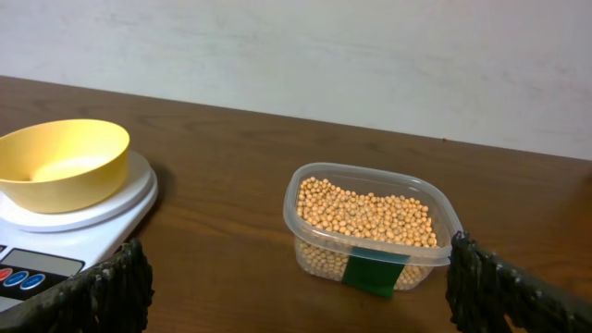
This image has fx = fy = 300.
Input: Is the scale near 54,244 to be moved right or left in the image to line up with the gripper, which stays still?
Output: Right
Input: On which side of the gripper does the pale yellow bowl near 65,155 appear in the picture, right or left?
Output: Left
Input: would the gripper's fingertips end up beyond the pale yellow bowl near 65,155 after going 40 cm forward? Return a boolean.
Output: True
Input: Moving forward 20 cm, would the gripper's fingertips stop short of the scale near 54,244? Return a boolean.
Output: False
